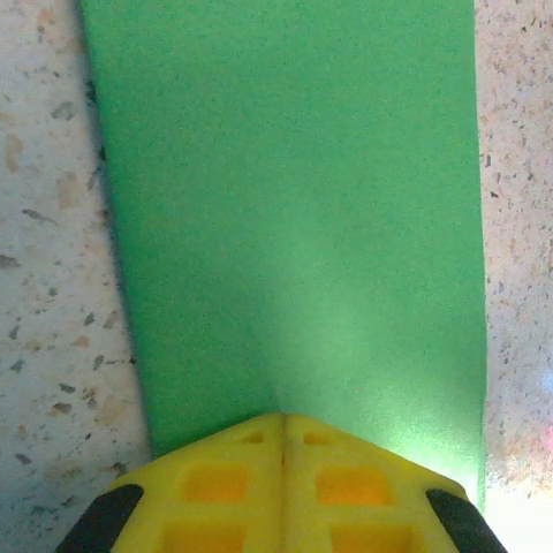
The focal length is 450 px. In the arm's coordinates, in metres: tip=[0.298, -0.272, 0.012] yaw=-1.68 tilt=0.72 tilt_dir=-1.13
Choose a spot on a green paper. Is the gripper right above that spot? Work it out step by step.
Green paper: at (293, 149)
Where the gripper would land: (278, 437)
Gap right in the picture ≈ 0.003 m
Gap up in the picture ≈ 0.059 m
Picture right, in the arm's axes = (cos(yaw), sin(yaw)) = (cos(-1.68), sin(-1.68)) = (-0.109, -0.994)
Picture up, in the arm's axes = (-sin(yaw), cos(yaw)) = (0.994, -0.109)
Move = gap right * picture right + gap up * picture up = 0.003 * (-0.109, -0.994) + 0.059 * (0.994, -0.109) = (0.058, -0.009) m
Target = tip + move = (0.298, -0.272) + (0.058, -0.009) = (0.356, -0.281) m
Length of the move = sqrt(0.058^2 + (-0.009)^2) = 0.059 m
Lined up (within 0.02 m)? 0.059 >= 0.02, so no
